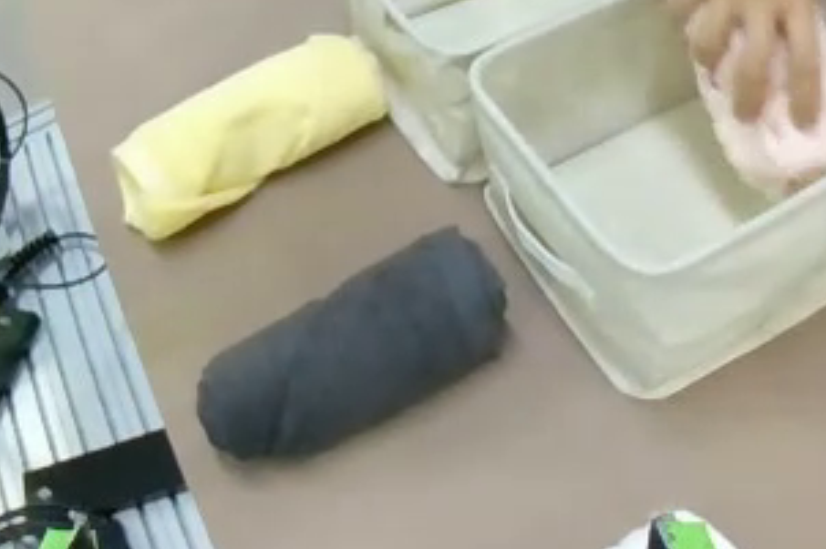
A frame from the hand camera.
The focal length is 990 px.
<question>Roughly how long would you say the dark grey towel at x=411, y=326 is? [centimeters] Format: JSON</question>
<answer>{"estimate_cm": 21.0}</answer>
<question>Give the 3D distance separating the pink towel at x=780, y=157 and the dark grey towel at x=411, y=326. [centimeters] Format: JSON</question>
<answer>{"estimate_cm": 25.9}</answer>
<question>Tell me how wide the dark grey towel at x=411, y=326 is. [centimeters] Format: JSON</question>
<answer>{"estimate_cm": 8.7}</answer>
